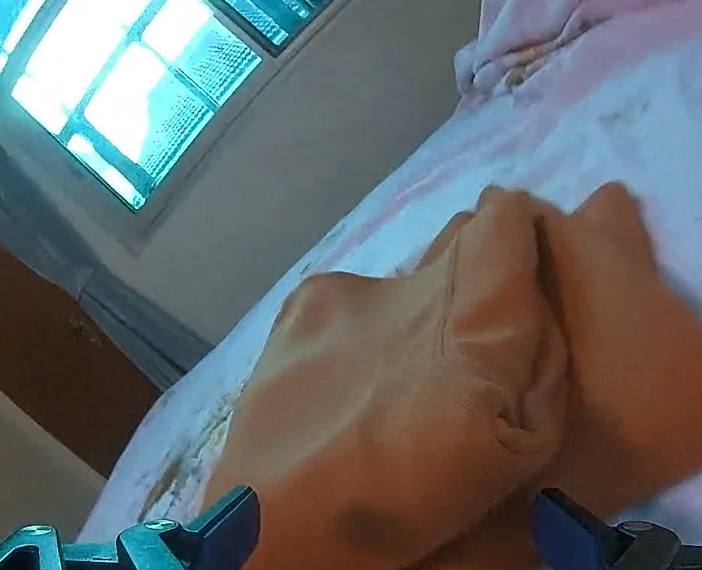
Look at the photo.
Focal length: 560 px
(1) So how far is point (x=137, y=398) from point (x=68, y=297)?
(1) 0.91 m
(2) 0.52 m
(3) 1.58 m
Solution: 2
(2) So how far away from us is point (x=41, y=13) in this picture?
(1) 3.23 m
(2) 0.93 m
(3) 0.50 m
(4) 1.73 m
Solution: 4
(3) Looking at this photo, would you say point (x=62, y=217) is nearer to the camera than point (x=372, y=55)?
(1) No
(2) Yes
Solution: 1
